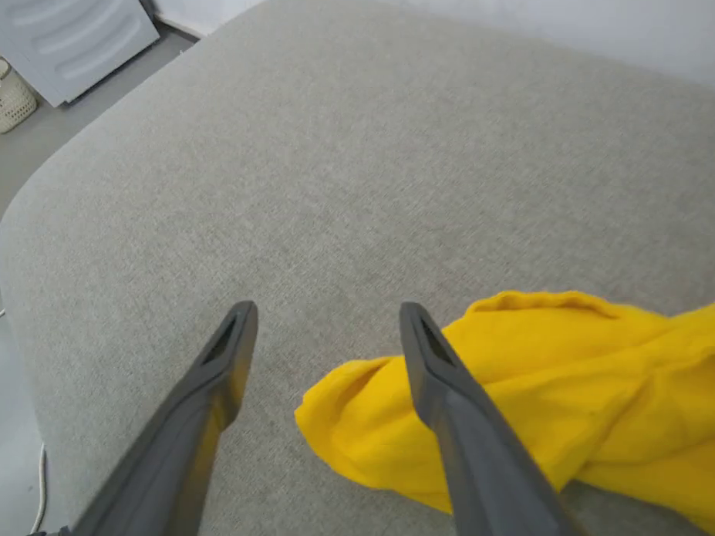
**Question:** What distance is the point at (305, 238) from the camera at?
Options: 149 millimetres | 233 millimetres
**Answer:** 233 millimetres

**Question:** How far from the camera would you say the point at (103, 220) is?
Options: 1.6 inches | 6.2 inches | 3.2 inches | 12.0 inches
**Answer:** 12.0 inches

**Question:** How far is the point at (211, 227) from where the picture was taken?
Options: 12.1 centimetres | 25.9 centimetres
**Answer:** 25.9 centimetres

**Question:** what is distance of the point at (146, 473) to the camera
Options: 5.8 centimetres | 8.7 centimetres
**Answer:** 5.8 centimetres

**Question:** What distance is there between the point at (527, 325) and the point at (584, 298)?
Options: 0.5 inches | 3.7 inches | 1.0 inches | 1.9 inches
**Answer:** 1.0 inches

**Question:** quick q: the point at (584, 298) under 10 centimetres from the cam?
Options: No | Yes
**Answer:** No

